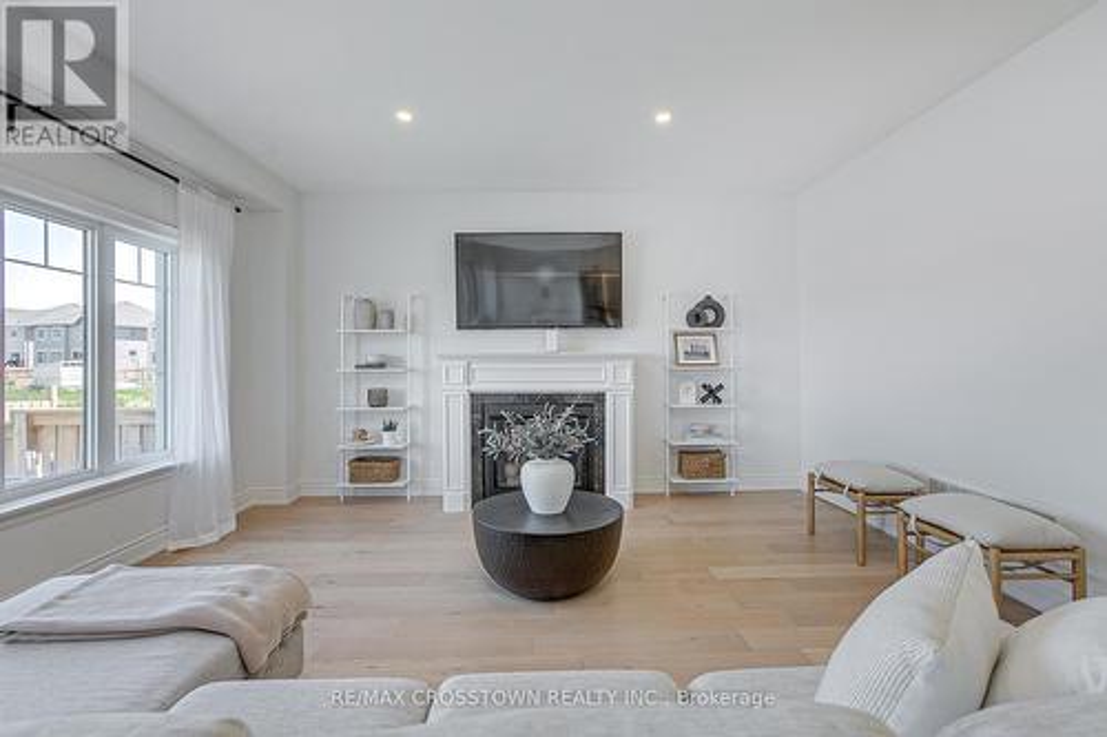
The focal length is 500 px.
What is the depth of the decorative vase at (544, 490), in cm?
258.6
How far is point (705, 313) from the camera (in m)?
4.40
